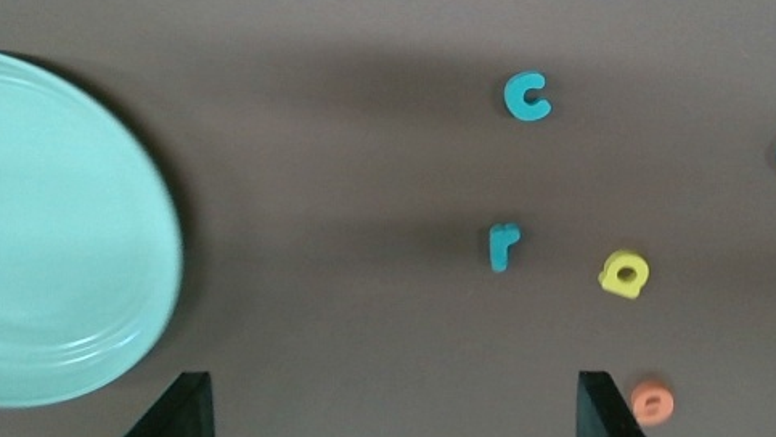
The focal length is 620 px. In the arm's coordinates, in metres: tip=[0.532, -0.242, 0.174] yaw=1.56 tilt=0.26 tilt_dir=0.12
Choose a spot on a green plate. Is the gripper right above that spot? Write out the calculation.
Green plate: pixel (50, 232)
Where the gripper would land: (403, 155)
Error right in the picture ~ -0.191 m
Error up in the picture ~ -0.034 m
Picture right, in the arm's axes = (cos(yaw), sin(yaw)) = (cos(1.56), sin(1.56)) = (0.011, 1.000)
Picture up, in the arm's axes = (-sin(yaw), cos(yaw)) = (-1.000, 0.011)
Move = error right * picture right + error up * picture up = -0.191 * (0.011, 1.000) + (-0.034) * (-1.000, 0.011) = (0.032, -0.191) m
Goal = tip + move = (0.532, -0.242) + (0.032, -0.191) = (0.564, -0.433) m
Distance to move = sqrt(0.032**2 + (-0.191)**2) = 0.194 m
Lined up (within 0.02 m)? 0.194 >= 0.02, so no
